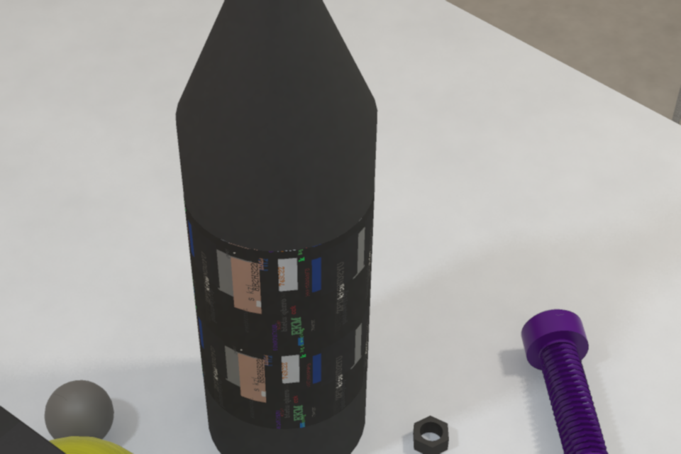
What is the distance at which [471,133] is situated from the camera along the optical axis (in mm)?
740

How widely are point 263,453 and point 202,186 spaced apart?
0.154 meters

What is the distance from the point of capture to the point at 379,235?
0.675m

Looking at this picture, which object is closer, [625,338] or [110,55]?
[625,338]

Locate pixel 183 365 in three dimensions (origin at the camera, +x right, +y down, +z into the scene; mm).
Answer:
(-79, 69, 606)

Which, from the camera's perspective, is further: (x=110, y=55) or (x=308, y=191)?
(x=110, y=55)

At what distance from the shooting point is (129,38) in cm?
80.8

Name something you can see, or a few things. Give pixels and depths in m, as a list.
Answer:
- nut (433,428): 0.575 m

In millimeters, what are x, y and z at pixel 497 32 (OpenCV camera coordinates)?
(106, -131, 817)

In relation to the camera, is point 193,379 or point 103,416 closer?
point 103,416

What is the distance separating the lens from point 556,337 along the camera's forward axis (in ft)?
1.928

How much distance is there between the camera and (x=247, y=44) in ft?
1.356

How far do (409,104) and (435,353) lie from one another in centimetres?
20.3

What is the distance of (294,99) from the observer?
419 mm

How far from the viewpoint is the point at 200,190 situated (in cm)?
44.8

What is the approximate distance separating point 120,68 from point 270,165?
38.5cm

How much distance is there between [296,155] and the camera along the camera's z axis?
42.6 cm

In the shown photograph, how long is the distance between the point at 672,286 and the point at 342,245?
257mm
